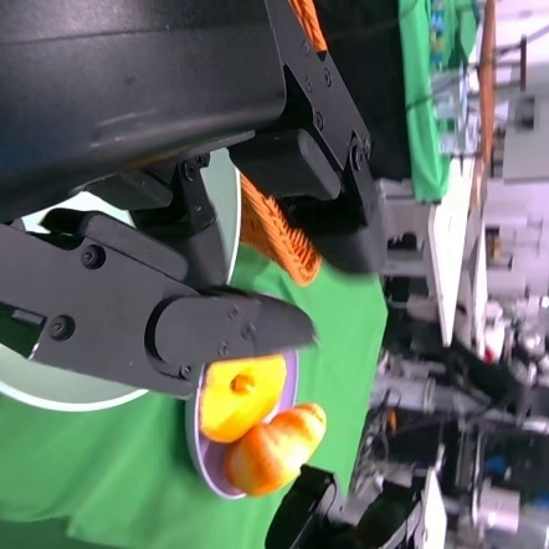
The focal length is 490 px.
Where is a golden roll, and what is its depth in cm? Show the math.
Position in the image: (270, 451)
Endpoints: (227, 477), (326, 428)
Apparent span = √((326 - 227)² + (477 - 428)²) = 110 px
Real span ≈ 10.1 cm
Depth = focal length · real span / apparent span = 490 · 10.1 / 110 = 45.0 cm
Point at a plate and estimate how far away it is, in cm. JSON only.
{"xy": [203, 467], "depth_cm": 41.2}
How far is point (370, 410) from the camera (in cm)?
311.7
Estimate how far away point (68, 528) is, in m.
0.325
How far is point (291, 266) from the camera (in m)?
0.422
